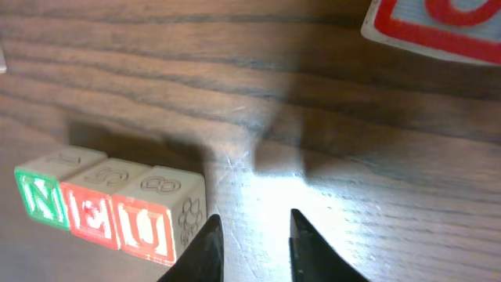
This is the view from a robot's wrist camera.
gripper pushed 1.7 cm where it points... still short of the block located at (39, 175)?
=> yes
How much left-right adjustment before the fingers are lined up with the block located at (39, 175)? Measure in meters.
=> left 0.100 m
